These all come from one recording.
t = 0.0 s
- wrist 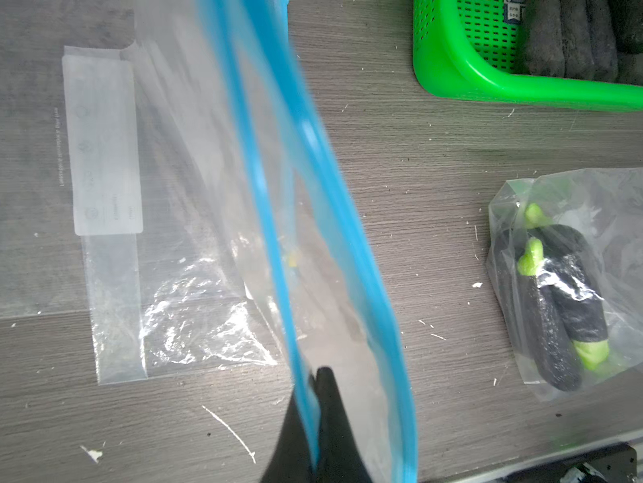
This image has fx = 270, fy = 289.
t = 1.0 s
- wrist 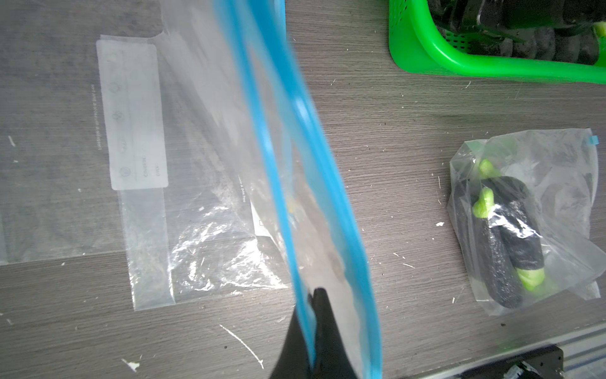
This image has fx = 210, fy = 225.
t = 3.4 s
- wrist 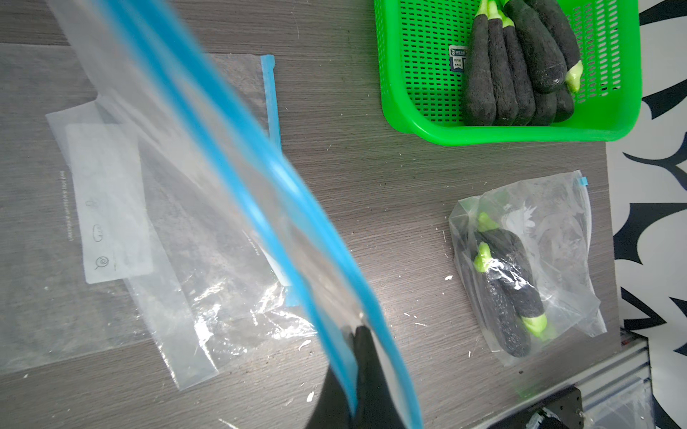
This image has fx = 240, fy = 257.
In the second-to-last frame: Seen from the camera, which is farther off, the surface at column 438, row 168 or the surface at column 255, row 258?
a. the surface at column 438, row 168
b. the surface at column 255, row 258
a.
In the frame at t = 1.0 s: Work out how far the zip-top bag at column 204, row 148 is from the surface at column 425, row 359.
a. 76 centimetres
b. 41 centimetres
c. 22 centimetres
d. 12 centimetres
b.
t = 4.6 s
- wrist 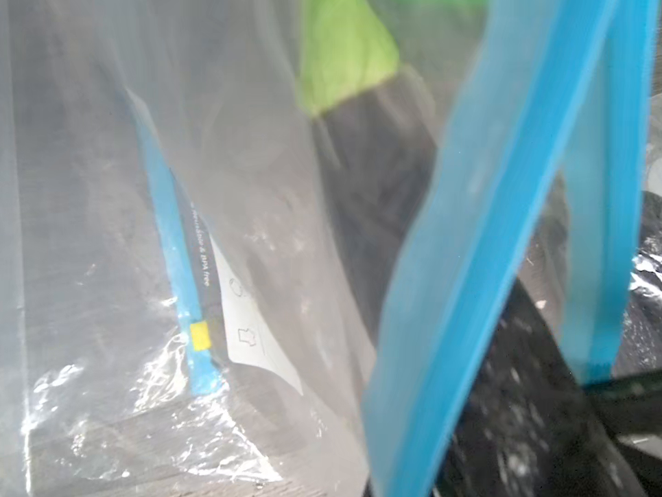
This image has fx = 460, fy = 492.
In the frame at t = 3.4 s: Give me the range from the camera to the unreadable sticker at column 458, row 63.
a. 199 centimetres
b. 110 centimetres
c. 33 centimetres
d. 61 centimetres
c.
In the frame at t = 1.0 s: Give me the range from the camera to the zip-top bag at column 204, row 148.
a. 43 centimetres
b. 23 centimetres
b.
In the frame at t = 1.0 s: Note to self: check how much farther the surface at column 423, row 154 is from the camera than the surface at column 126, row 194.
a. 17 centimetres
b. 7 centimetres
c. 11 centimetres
b.
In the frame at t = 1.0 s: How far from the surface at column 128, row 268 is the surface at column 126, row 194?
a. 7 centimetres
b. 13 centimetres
a.
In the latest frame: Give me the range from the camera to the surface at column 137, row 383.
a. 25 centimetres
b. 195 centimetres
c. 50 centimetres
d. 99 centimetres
a.
